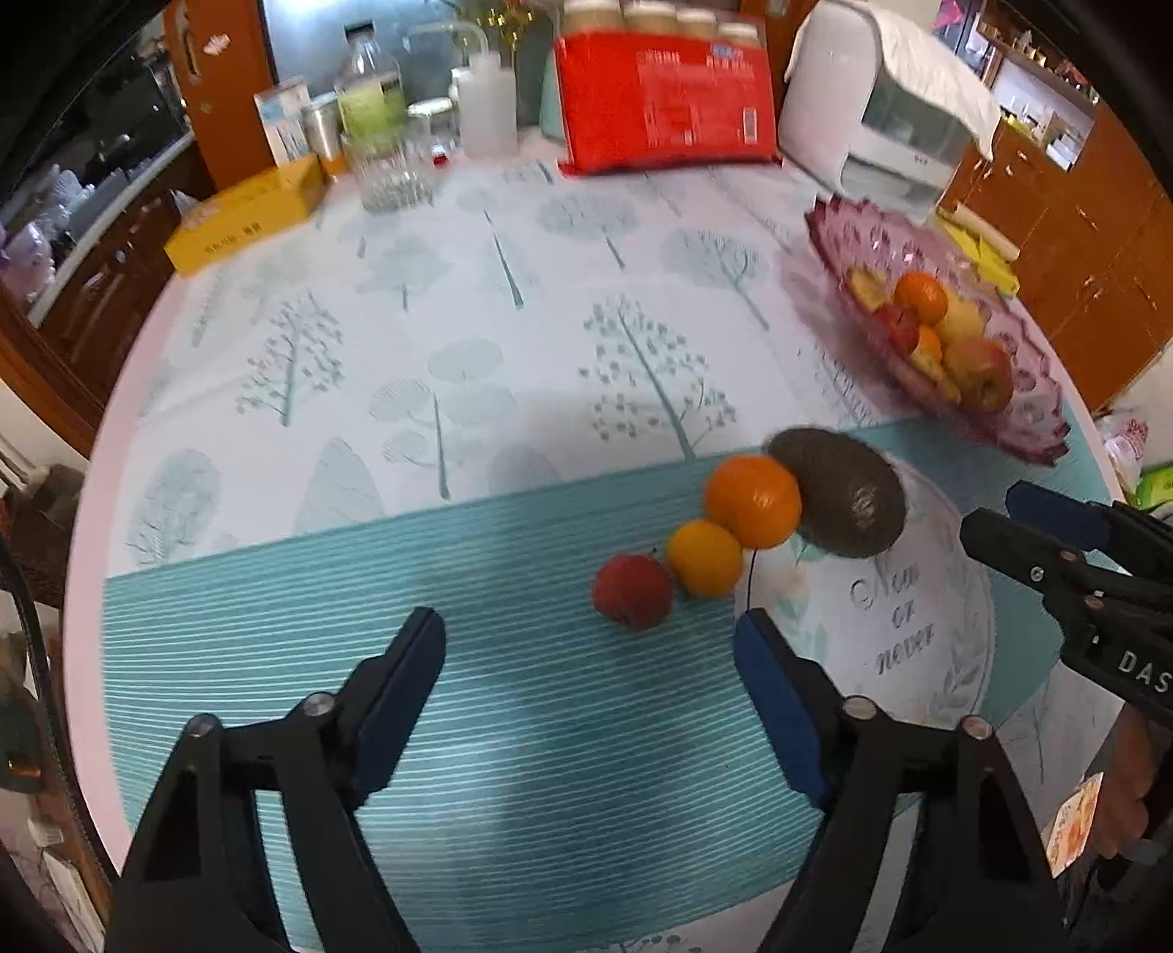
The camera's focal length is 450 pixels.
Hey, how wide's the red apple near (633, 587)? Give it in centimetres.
3.3cm.
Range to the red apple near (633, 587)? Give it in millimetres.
171mm.
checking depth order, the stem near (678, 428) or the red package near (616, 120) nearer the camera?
The stem.
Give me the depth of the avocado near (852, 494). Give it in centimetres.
17.7cm.
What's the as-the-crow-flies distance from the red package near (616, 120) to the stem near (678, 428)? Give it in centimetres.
32.0cm.
